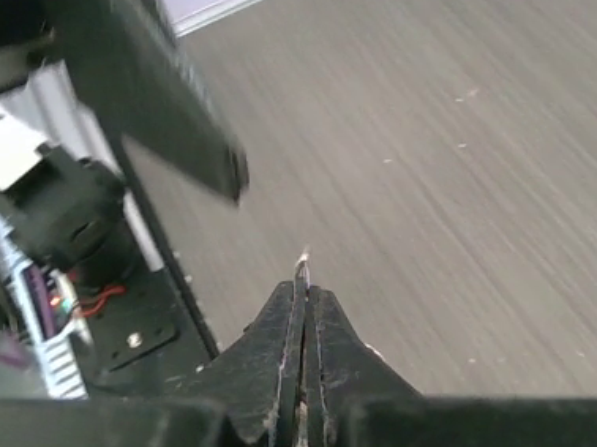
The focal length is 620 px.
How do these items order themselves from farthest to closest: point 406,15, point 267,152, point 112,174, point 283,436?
point 406,15, point 267,152, point 112,174, point 283,436

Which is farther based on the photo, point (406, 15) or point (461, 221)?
point (406, 15)

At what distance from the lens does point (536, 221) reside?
0.535 m

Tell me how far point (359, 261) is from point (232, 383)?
1.495ft

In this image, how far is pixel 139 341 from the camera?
518 millimetres

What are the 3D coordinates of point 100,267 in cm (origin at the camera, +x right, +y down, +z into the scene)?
(-16.2, 3.6, 51.1)

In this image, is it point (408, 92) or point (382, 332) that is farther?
point (408, 92)

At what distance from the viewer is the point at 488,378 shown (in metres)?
0.475

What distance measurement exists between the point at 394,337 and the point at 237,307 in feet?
0.443

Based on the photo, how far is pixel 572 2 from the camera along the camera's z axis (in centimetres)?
65.3

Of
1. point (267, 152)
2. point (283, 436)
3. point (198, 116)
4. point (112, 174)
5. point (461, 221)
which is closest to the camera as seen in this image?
point (283, 436)

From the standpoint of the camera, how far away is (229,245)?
1.847 ft

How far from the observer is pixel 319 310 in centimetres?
12.4

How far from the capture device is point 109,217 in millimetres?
458

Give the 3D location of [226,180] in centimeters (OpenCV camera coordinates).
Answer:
(-1.7, -1.0, 15.1)

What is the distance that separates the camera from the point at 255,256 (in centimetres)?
55.4

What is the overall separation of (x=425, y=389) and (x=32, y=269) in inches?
14.51

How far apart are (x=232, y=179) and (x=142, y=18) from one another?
0.043 m

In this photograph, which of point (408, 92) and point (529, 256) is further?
point (408, 92)

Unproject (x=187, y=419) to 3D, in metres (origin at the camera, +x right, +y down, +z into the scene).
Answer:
(-0.006, 0.011, 0.035)

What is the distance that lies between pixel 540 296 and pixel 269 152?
0.282 meters

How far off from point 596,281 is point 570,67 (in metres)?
0.234

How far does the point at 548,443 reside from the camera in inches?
1.26
